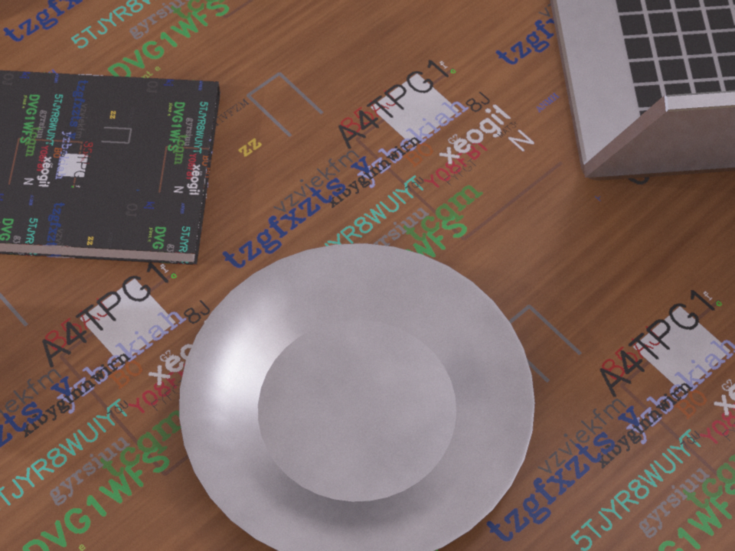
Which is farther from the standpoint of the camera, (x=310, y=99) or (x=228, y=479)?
(x=310, y=99)

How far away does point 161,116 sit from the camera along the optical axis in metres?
0.93

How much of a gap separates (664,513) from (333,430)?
18.7cm

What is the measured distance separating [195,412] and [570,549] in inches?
8.56

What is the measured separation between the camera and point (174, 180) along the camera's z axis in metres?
0.91

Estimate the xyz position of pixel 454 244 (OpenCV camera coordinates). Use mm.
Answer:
(52, -19, 902)

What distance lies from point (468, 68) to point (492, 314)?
0.626ft

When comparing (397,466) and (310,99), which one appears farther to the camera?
(310,99)

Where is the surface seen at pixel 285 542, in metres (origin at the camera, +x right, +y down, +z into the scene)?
(-0.043, 0.141, 0.790)

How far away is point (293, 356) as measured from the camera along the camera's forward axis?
860 mm

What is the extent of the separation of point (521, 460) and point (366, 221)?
185 mm

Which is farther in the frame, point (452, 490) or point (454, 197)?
point (454, 197)

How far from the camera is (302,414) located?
84.2 cm

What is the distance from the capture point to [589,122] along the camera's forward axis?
93.1 cm

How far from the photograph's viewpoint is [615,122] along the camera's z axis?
931 millimetres

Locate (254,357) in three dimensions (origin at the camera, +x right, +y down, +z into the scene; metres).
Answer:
(-0.064, 0.047, 0.855)

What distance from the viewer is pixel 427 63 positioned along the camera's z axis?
0.97 metres

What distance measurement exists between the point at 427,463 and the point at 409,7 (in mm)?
326

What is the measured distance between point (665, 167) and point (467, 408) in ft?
0.64

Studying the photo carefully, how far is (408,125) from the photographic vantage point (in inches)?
37.19

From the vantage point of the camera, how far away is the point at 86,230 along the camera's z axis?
890 millimetres
